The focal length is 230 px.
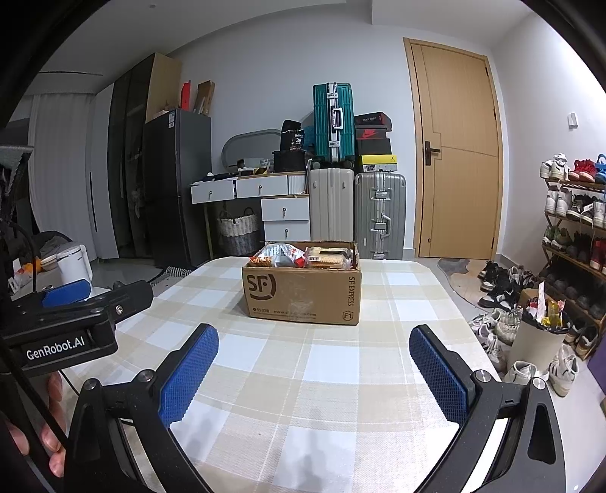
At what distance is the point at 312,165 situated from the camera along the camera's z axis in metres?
1.546

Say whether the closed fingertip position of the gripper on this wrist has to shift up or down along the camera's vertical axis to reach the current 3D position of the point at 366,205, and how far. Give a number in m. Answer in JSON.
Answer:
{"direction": "up", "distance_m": 0.427}

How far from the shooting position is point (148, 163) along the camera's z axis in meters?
1.668

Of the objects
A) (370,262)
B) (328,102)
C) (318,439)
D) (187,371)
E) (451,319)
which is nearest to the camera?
(187,371)

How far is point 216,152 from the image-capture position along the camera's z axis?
6.697 ft

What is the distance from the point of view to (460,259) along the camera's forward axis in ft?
6.599

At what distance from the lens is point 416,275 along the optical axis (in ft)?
1.889

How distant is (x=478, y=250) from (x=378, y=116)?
1662mm

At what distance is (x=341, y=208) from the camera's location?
157.3 cm

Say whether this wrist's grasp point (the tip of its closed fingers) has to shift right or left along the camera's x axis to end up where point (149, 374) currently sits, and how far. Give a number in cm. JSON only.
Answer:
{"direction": "left", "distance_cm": 5.8}

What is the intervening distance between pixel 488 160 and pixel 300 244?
7.666ft

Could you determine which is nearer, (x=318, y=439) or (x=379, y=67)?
(x=318, y=439)

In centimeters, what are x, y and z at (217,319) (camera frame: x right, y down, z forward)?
(-18.3, 10.9, 40.8)

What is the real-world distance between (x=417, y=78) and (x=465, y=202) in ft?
4.279

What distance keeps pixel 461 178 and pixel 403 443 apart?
7.561 ft

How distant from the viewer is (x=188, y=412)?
0.212 meters

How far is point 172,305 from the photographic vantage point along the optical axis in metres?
0.454

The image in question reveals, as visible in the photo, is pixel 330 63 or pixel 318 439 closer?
pixel 318 439

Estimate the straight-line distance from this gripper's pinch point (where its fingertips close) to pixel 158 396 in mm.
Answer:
92

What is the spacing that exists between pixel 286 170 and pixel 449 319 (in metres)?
1.505

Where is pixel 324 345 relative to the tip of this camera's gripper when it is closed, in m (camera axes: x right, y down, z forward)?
(0.015, 0.091, 0.214)

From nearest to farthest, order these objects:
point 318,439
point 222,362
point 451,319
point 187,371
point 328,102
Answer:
1. point 187,371
2. point 318,439
3. point 222,362
4. point 451,319
5. point 328,102

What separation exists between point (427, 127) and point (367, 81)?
690 mm

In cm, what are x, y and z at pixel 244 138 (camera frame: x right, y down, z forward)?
(-64.8, -115.1, 188.6)

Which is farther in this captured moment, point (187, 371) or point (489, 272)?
point (489, 272)

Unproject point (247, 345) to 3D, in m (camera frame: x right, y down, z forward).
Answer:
(-0.106, 0.131, 0.344)

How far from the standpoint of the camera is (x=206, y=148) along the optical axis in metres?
1.937
